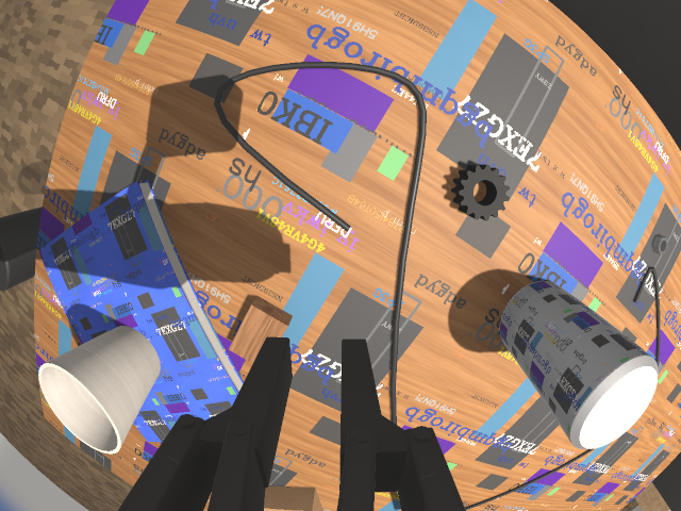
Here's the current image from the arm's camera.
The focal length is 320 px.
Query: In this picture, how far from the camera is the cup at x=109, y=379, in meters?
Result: ~0.174m
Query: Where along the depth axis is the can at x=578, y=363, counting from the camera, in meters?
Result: ~0.133m
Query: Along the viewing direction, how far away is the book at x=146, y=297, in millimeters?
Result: ~227mm
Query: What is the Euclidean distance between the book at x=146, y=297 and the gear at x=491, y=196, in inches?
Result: ~10.6in
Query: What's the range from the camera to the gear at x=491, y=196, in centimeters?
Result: ~19.8cm
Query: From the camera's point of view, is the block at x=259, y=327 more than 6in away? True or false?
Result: true
